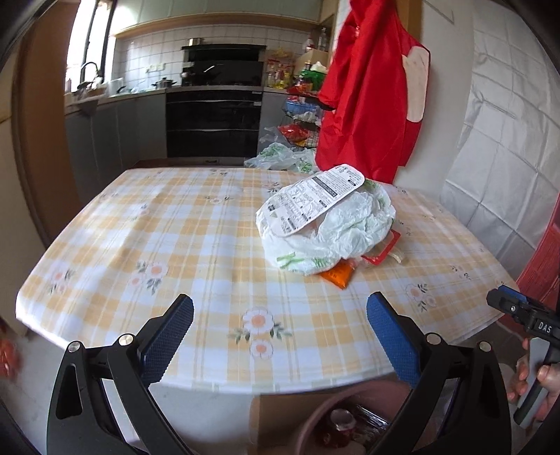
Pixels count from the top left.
the point at (174,268) camera depth ... 298 mm.
the point at (331,171) depth estimate ... 351 mm.
the point at (451,260) distance from viewpoint ... 398 mm.
camera range gap the point at (231,100) over the point at (238,411) ... 1475 mm.
depth to the point at (341,330) ... 250 mm.
